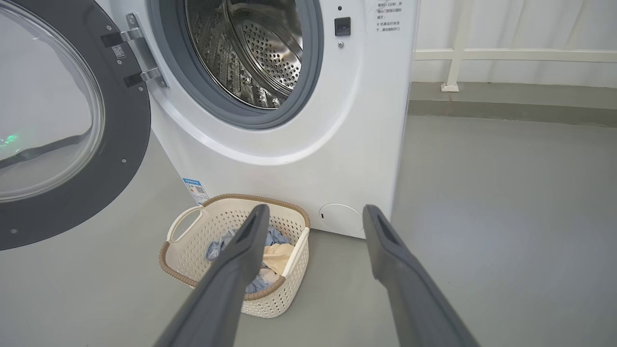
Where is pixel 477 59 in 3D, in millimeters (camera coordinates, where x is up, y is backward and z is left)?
(428, -888, -650)

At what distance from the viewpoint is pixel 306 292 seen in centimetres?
48.9

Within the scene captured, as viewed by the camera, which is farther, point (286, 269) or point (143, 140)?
point (143, 140)

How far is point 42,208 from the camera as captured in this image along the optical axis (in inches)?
14.67

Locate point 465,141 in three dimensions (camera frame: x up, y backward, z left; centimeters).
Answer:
(10.3, -82.2, -55.4)

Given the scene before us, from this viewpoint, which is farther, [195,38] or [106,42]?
[195,38]

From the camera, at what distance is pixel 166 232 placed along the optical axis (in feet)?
2.21

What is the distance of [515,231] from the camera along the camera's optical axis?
52.8cm

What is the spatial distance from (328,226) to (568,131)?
93.0cm

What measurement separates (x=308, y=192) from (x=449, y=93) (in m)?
0.84

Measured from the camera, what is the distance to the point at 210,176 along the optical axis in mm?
596

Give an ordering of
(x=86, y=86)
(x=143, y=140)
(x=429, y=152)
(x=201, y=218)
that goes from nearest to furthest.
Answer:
(x=86, y=86), (x=143, y=140), (x=201, y=218), (x=429, y=152)

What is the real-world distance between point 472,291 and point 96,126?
0.74 meters

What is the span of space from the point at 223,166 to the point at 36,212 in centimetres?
31.8

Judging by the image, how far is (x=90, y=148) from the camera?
40.0 cm

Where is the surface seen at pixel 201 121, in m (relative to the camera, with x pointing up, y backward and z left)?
(0.106, -0.510, 0.224)

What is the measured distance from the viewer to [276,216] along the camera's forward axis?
0.54 meters

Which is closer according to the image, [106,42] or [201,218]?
[106,42]

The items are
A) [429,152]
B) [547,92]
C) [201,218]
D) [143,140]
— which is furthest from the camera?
[547,92]

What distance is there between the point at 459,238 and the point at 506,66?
0.90 meters

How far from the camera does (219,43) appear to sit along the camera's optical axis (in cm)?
54.9

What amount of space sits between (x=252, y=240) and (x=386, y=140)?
331 mm

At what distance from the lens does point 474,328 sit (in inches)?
15.51
